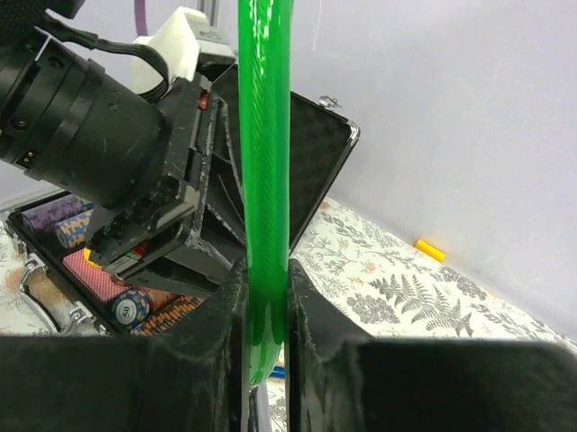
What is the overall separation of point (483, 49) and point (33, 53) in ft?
1.77

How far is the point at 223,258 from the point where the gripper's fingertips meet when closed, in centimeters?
4.2

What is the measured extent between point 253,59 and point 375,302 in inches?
20.36

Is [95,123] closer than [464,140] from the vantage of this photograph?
Yes

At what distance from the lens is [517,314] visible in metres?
0.61

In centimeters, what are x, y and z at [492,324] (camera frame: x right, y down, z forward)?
(29.9, 15.9, 58.1)

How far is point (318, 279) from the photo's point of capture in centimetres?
56.9

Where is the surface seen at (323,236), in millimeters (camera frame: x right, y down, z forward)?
(56, 34, 649)

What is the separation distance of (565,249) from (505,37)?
0.997 feet

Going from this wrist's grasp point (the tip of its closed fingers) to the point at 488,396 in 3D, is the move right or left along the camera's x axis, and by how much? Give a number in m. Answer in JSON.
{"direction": "right", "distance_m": 0.024}

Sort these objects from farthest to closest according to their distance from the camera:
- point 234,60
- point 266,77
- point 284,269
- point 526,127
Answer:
point 526,127, point 234,60, point 284,269, point 266,77

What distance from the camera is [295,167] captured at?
20.72 inches

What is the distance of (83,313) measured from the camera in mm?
402

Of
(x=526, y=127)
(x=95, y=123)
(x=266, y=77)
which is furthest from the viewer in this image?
(x=526, y=127)

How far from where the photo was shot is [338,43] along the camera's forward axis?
0.63m

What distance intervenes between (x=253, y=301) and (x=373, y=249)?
558 millimetres

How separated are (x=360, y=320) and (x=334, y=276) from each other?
0.08 meters

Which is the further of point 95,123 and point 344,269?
point 344,269

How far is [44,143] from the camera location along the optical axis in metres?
0.15

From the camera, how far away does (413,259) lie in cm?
65.6

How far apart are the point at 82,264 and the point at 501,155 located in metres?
0.58

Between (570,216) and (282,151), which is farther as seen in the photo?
(570,216)

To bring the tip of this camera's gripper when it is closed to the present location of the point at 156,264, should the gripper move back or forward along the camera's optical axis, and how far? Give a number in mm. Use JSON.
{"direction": "forward", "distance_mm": 43}

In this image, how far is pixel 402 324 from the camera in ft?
1.77

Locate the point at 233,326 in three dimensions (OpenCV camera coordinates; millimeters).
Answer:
(-12, 24, 83)

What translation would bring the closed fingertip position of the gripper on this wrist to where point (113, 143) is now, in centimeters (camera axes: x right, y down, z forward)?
(-6.7, -5.1, 1.4)

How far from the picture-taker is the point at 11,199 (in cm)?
60.5
